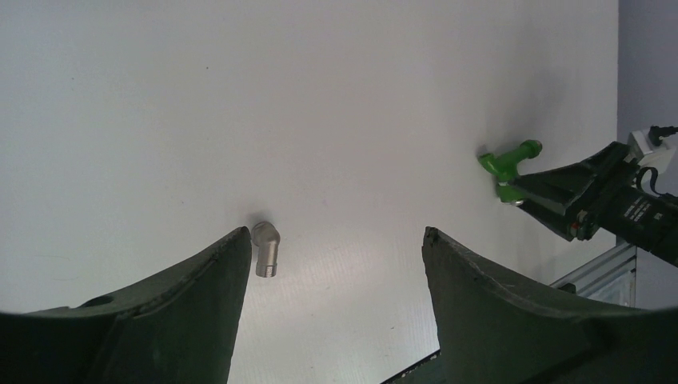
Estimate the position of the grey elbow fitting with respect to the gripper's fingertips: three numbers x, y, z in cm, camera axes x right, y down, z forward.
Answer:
-7.2, 2.0, 18.3
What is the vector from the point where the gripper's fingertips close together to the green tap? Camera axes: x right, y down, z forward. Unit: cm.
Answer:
21.8, -5.7, 31.5
